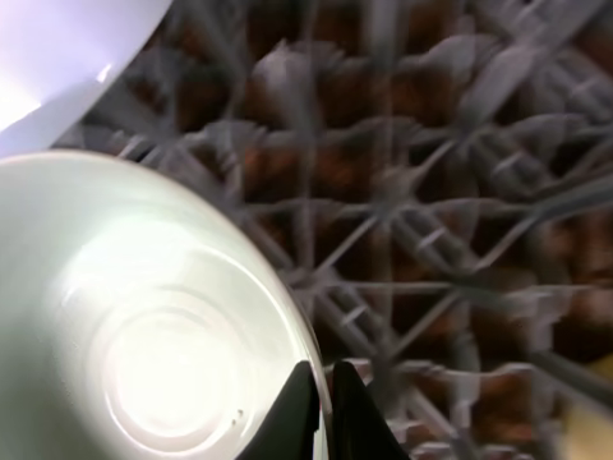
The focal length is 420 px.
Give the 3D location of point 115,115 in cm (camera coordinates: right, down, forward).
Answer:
(-9.8, -5.9, 21.7)

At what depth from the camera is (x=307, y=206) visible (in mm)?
201

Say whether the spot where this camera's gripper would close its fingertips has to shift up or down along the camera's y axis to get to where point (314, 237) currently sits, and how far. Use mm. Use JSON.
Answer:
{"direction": "up", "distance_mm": 31}

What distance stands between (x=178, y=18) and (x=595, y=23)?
8.02 inches

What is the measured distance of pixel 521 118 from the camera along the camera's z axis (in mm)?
189

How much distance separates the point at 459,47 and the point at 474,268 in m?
0.106

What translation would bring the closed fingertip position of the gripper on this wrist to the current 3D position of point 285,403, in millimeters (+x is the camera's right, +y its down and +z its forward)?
(-7, -5, -23)

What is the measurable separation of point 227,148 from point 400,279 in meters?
0.106

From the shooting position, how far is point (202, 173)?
0.209m

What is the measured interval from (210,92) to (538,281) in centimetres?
18.3

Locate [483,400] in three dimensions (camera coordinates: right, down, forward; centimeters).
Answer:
(8.0, 7.7, 18.4)

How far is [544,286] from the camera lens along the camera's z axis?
0.601 feet

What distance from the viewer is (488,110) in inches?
7.57

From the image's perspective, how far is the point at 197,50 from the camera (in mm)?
215

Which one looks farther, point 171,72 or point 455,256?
point 171,72

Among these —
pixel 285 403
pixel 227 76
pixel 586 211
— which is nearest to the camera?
pixel 285 403

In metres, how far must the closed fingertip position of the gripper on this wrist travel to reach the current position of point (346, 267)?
0.104

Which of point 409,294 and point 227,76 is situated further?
point 227,76

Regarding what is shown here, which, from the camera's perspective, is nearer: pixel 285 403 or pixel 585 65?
pixel 285 403

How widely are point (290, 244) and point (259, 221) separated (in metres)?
0.019

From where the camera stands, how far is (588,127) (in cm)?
18.4

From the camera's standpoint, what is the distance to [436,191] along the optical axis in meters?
0.193

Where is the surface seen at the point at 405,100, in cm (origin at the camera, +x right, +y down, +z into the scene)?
(4.8, -6.3, 19.8)

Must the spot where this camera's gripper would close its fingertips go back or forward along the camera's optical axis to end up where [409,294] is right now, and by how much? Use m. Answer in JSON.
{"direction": "forward", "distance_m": 0.097}

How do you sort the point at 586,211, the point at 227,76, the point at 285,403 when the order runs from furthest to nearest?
1. the point at 227,76
2. the point at 586,211
3. the point at 285,403

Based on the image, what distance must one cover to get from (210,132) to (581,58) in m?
0.181

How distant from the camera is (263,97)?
0.208 m
